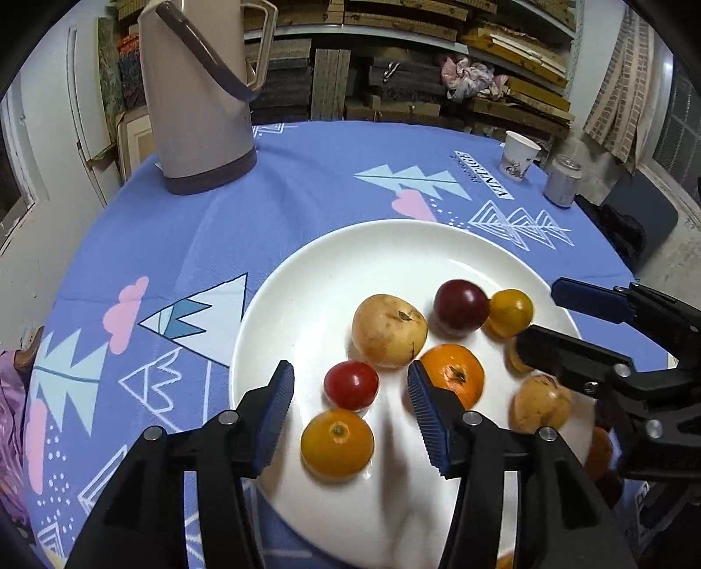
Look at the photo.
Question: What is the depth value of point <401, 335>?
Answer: 14.8 centimeters

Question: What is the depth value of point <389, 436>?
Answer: 14.6 centimeters

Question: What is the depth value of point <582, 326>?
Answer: 21.3 centimeters

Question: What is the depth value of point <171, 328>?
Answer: 18.6 centimeters

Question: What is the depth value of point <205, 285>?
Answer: 21.6 centimeters

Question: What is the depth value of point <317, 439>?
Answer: 11.2 centimeters

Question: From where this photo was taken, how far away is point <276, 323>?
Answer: 17.0 centimeters

